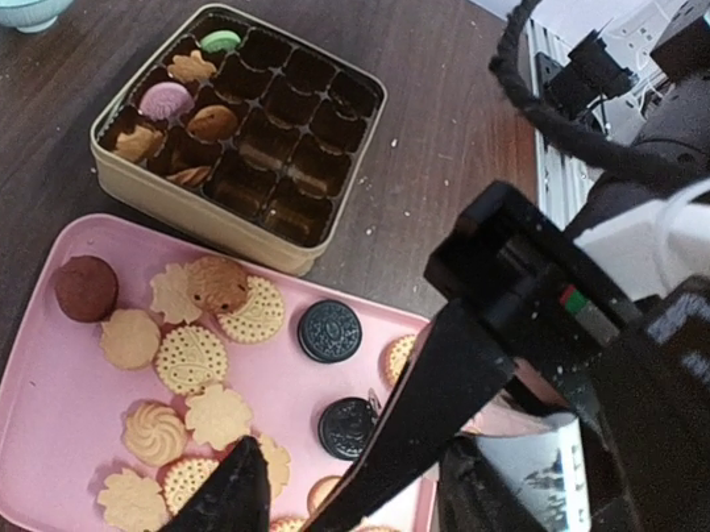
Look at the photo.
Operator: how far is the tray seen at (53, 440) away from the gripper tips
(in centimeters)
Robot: Around 23.9 cm.
